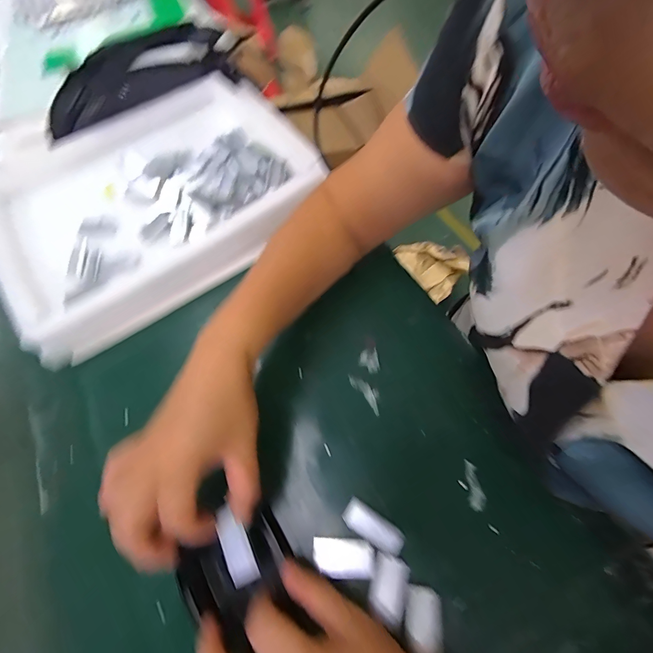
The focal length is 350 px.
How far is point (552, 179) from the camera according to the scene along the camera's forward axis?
173 millimetres

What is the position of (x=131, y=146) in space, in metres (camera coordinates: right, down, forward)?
(-0.276, -0.254, 0.498)

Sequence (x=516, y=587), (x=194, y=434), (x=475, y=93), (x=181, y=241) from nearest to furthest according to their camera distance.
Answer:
(x=475, y=93) → (x=194, y=434) → (x=516, y=587) → (x=181, y=241)

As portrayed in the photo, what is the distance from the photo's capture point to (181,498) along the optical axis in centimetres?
21.9

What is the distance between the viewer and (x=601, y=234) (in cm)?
16.3

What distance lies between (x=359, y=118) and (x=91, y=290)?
1.033 m

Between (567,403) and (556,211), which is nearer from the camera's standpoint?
(556,211)

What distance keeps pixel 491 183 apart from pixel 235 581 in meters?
0.310

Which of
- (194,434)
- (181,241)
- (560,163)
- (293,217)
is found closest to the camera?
(560,163)

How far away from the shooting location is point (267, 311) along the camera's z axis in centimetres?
28.2

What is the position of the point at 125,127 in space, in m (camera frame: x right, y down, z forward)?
(-0.280, -0.277, 0.491)

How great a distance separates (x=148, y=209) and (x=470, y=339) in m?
0.406

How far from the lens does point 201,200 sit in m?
0.428

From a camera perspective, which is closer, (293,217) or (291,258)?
(291,258)

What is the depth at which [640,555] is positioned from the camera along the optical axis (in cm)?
25.3

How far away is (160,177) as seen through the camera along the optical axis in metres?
0.460

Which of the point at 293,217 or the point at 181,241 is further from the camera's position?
the point at 181,241

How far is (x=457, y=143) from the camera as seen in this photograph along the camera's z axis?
10.55 inches

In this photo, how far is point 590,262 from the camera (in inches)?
6.83

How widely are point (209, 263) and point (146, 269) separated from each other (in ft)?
0.214

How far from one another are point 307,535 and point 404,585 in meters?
0.078

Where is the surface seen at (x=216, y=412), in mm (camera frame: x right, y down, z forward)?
(-74, 58, 237)
